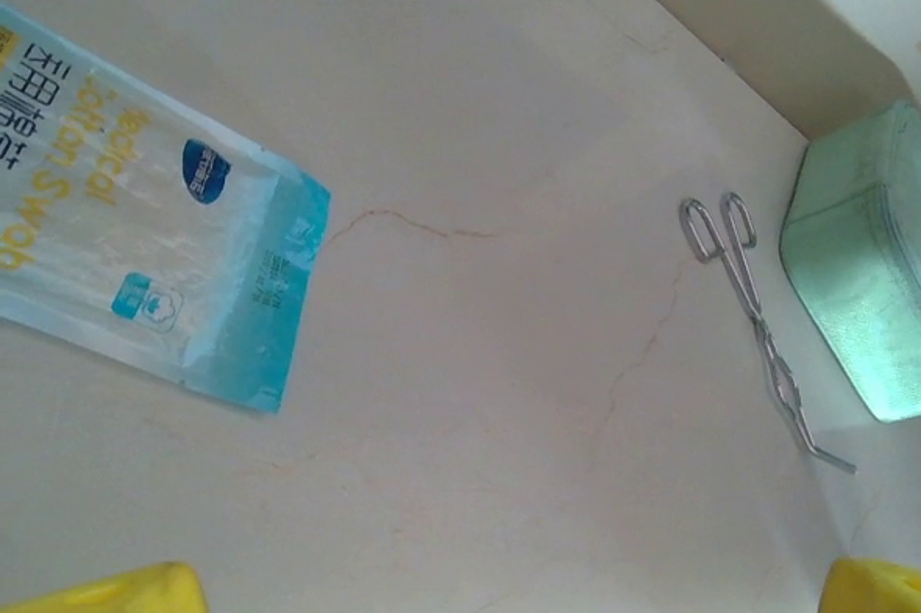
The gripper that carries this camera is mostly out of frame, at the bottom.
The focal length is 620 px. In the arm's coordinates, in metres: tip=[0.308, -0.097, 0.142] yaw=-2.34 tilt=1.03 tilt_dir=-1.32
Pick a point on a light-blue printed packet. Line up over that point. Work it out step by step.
Light-blue printed packet: pixel (142, 225)
Spot straight below the gripper: (229, 598)
Gap right in the image ≈ -0.046 m
Gap up in the image ≈ 0.106 m
Image right, in the arm's axes = (cos(yaw), sin(yaw)) = (cos(-2.34), sin(-2.34)) = (-0.696, -0.718)
Image up, in the arm's axes = (-sin(yaw), cos(yaw)) = (0.718, -0.696)
Move = gap right × image right + gap up × image up = -0.046 × (-0.696, -0.718) + 0.106 × (0.718, -0.696) = (0.108, -0.041) m
New position = tip + move = (0.308, -0.097) + (0.108, -0.041) = (0.416, -0.138) m
Distance to move = √(0.108² + (-0.041)²) = 0.116 m
Lined up to begin with (within 0.02 m)? 0.116 ≥ 0.02, so no
